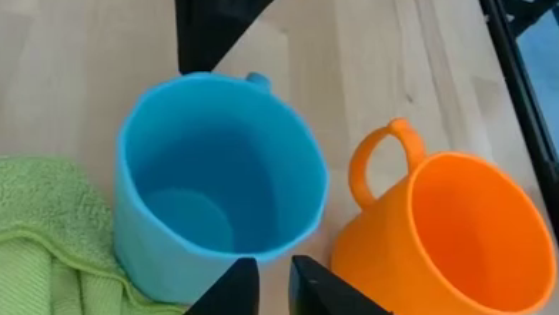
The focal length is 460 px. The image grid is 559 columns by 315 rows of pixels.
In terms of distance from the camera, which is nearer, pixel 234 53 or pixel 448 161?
pixel 448 161

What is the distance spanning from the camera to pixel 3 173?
0.20 meters

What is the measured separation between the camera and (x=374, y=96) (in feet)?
1.30

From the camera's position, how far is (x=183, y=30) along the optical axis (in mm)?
217

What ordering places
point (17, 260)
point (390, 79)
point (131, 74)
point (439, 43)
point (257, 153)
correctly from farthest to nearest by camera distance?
point (439, 43), point (390, 79), point (131, 74), point (257, 153), point (17, 260)

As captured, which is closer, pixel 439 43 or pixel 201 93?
pixel 201 93

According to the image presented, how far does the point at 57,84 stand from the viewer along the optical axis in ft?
0.93

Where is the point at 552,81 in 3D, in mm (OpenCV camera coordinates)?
(1188, -325, 2179)

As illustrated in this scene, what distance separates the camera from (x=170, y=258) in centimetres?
17.6

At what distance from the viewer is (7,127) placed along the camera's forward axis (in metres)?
0.25

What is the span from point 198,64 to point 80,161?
0.10 meters

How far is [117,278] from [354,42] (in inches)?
11.82

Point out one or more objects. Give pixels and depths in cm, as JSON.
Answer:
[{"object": "light blue mug", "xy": [216, 184], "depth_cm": 25.8}]

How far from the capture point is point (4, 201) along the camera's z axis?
0.20 m

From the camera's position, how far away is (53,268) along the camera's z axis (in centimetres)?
20.2

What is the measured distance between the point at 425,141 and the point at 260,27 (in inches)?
6.43

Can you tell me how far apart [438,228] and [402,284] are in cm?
7.1

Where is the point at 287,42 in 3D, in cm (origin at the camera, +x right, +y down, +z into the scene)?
(0.5, -9.4, 38.9)
